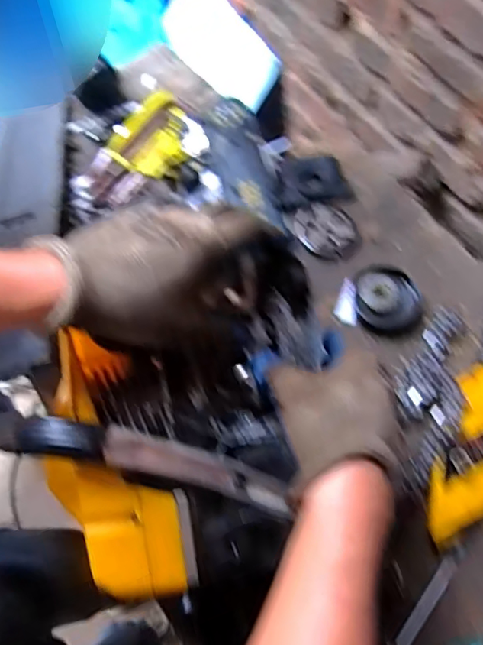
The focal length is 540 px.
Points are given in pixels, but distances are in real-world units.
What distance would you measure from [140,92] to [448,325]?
51.8cm

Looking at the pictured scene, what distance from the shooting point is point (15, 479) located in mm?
1413

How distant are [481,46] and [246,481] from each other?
563mm

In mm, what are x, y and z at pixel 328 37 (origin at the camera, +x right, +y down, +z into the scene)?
(136, -440, 858)

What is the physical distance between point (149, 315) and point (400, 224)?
397 mm

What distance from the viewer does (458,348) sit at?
56.3 cm

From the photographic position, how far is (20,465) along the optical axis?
1.420 m

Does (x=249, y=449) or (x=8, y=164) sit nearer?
(x=249, y=449)

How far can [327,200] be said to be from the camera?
63.7 centimetres

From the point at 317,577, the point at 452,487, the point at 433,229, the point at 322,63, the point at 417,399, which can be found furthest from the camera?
the point at 322,63

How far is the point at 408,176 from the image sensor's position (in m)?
0.790

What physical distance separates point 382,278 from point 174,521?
0.347 metres

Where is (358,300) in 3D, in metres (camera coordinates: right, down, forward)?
(0.125, -0.023, 0.571)

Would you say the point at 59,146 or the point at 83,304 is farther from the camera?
the point at 59,146

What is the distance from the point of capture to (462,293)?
0.571 metres

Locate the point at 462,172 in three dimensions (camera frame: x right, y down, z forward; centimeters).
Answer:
(31.7, -21.3, 77.0)

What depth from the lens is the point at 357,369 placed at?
1.089 ft

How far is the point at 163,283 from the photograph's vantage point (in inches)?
12.74

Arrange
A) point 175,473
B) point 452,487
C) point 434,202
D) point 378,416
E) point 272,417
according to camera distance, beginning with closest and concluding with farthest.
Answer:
1. point 378,416
2. point 175,473
3. point 272,417
4. point 452,487
5. point 434,202

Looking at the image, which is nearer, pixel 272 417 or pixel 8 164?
pixel 272 417

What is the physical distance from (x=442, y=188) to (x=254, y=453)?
59.3 cm

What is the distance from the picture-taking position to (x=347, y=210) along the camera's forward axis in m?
0.637

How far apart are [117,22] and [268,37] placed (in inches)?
16.02
